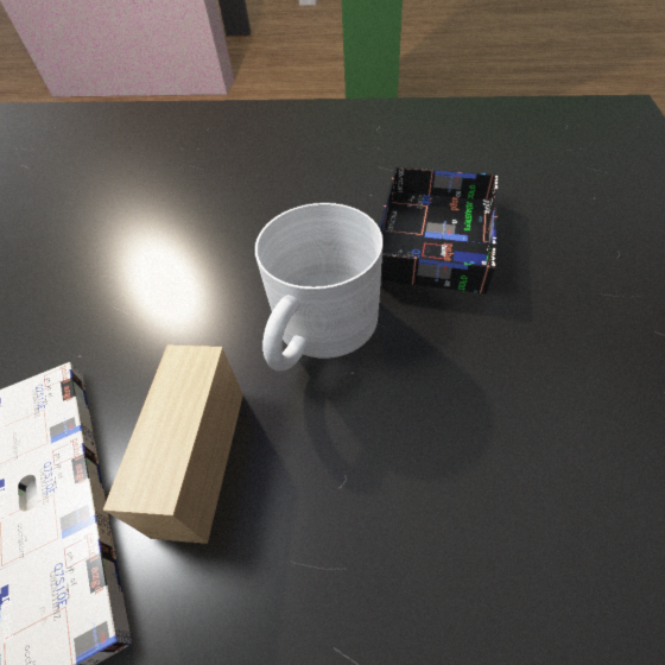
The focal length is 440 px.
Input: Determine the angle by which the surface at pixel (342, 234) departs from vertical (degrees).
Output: 1
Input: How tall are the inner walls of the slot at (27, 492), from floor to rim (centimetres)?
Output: 0.7
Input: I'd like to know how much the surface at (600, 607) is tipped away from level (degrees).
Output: 0
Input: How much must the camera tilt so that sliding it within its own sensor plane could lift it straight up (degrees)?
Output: 52
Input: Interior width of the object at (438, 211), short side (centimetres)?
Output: 7.8
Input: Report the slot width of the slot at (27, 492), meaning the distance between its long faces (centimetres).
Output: 0.9
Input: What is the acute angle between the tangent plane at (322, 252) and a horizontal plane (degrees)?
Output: 88
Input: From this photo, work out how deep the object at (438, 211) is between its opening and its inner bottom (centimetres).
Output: 2.3
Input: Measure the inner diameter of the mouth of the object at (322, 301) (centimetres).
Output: 7.0
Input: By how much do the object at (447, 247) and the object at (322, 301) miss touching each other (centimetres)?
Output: 1.1
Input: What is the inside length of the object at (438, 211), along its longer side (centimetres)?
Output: 10.3
